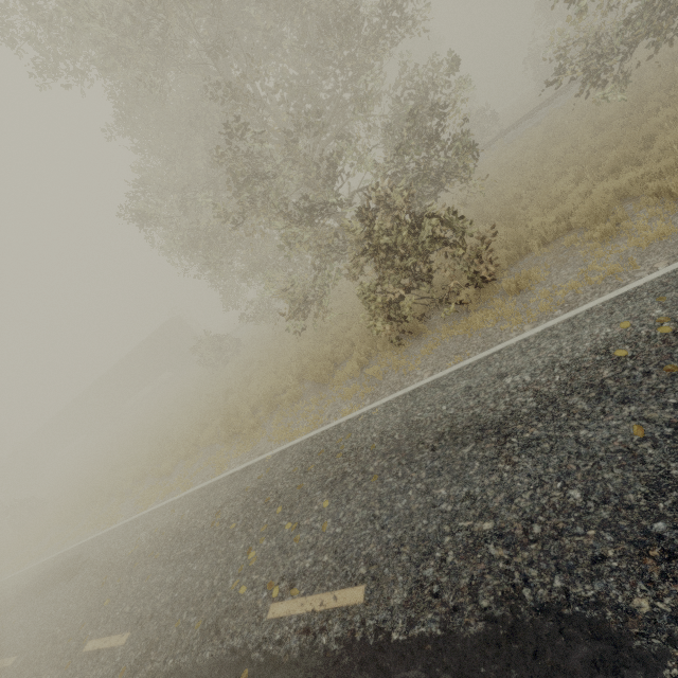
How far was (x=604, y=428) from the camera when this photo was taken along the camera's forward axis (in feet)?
11.7

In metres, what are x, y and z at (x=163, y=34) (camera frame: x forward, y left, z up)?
(8.74, 4.52, 7.85)

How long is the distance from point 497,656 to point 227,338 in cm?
2197

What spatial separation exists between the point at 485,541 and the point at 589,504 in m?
1.02

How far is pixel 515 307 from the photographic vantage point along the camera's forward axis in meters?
6.93

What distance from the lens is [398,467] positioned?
5.05 metres

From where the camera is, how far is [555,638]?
256 cm

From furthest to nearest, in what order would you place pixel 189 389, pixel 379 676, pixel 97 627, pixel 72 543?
pixel 189 389 → pixel 72 543 → pixel 97 627 → pixel 379 676

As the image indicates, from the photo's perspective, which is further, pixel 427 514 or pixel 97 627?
pixel 97 627

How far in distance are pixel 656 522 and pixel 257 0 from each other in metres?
14.6

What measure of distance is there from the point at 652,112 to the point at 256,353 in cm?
1832

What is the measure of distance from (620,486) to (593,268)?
184 inches

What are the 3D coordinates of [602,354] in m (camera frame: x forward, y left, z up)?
(4.39, -3.41, -0.20)

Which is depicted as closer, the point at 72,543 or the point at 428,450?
the point at 428,450

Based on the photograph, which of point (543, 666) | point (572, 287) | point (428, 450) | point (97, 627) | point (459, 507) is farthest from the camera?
point (97, 627)

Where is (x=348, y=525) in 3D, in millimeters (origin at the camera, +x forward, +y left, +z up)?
(4758, -126, -2624)

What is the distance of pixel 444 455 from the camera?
4.69 metres

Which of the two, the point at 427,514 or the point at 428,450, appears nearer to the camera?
the point at 427,514

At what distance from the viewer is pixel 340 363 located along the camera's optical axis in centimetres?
1066

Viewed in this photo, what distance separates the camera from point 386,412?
21.5 feet

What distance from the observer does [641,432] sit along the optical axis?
330cm

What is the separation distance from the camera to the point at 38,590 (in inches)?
431
